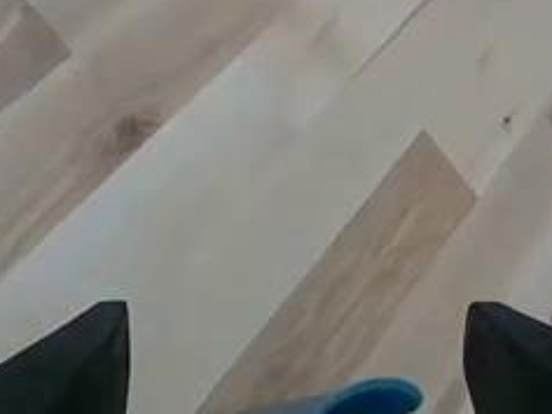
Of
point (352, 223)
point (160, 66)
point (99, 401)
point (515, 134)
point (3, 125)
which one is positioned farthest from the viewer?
point (515, 134)

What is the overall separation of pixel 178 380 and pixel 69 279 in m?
0.06

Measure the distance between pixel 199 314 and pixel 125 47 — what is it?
10.9 cm

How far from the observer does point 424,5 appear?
38.8cm

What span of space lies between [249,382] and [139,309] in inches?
2.16

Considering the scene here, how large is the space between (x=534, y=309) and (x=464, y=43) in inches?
5.55

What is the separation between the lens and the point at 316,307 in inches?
12.78

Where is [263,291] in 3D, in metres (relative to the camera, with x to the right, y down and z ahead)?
(-0.006, 0.035, 0.312)

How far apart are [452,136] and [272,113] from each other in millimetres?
105

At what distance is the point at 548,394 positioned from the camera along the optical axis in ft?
0.27

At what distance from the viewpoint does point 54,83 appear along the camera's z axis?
0.28 meters

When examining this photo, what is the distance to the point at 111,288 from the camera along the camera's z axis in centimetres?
27.8

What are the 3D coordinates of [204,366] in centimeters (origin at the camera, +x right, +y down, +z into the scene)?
(-2.8, 6.2, 29.3)

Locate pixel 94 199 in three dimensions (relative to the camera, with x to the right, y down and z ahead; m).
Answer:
(-0.068, -0.003, 0.280)

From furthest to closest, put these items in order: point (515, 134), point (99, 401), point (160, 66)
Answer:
point (515, 134), point (160, 66), point (99, 401)

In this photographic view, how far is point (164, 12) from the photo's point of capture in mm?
308

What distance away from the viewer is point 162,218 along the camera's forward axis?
0.29 metres

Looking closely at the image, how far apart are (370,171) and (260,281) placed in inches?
3.10

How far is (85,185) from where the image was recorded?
0.913 feet

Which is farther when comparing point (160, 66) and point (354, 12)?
point (354, 12)

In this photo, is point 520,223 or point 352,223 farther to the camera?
point 520,223

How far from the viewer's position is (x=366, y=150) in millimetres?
353

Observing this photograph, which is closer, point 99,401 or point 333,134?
point 99,401
